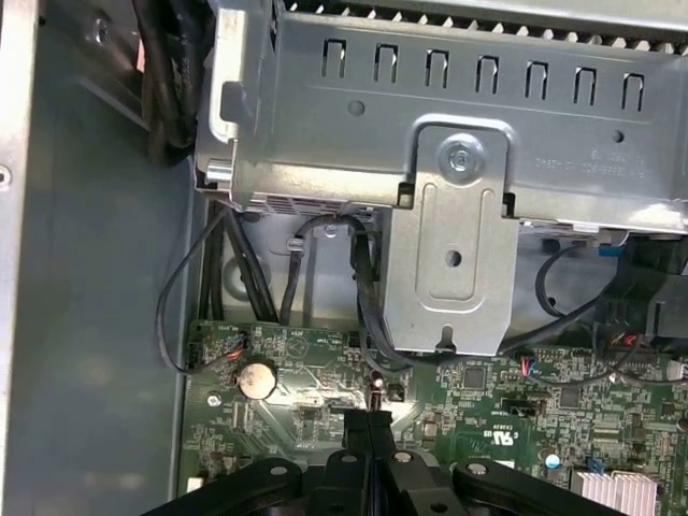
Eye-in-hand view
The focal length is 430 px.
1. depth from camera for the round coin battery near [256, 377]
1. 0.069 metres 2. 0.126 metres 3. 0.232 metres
3
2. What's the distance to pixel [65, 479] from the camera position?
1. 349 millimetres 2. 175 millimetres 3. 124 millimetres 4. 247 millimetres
3
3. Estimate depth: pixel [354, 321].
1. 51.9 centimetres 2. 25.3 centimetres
2
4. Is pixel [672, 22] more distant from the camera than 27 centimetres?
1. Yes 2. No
2
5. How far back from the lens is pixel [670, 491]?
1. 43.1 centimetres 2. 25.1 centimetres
2
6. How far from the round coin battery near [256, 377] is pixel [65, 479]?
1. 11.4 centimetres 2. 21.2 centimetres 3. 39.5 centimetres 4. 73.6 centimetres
1
